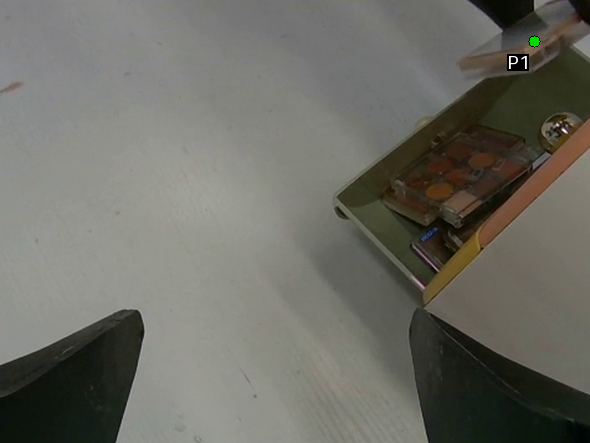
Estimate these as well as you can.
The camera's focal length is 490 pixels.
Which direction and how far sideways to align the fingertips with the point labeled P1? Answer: Right 5 in.
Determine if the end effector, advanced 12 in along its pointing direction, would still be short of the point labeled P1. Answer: No.
